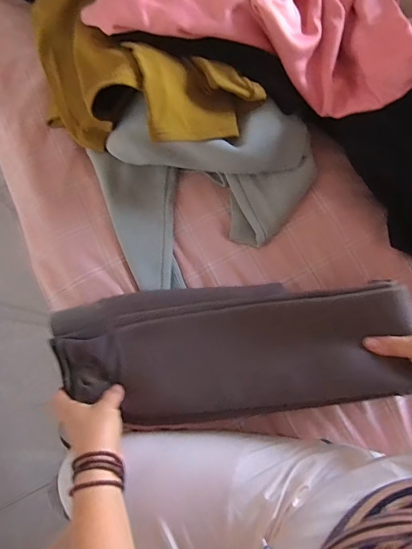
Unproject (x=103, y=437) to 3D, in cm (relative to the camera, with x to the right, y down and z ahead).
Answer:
(-11.3, 18.0, 46.8)

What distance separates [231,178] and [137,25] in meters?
0.236

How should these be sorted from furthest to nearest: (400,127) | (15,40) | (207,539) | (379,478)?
(15,40) > (400,127) > (207,539) > (379,478)

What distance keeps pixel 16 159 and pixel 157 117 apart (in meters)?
0.294

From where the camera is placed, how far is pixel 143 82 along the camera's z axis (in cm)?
48.2

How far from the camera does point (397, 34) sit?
45.7 centimetres

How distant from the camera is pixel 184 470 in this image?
1.558 ft

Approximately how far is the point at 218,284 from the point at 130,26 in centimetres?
36.4

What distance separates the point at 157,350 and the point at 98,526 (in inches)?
7.62

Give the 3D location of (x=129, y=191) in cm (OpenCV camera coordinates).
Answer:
(-11.5, -13.1, 61.2)

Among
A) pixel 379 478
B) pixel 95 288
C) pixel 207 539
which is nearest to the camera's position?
pixel 379 478

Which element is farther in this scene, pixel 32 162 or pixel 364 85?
pixel 32 162

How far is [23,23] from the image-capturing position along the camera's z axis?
2.266 feet

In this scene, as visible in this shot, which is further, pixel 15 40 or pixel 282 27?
pixel 15 40

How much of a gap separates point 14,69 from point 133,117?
0.912ft

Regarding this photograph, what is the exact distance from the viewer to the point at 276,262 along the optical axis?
57.6 centimetres

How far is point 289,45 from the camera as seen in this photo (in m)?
0.490

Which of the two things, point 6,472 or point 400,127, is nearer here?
point 400,127

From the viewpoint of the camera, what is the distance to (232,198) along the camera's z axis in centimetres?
59.6

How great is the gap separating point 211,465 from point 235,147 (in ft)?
1.314

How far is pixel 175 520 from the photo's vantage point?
46.5cm

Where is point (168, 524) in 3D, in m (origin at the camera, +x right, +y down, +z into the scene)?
(-0.039, 0.277, 0.467)

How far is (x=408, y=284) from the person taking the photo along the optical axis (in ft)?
1.785
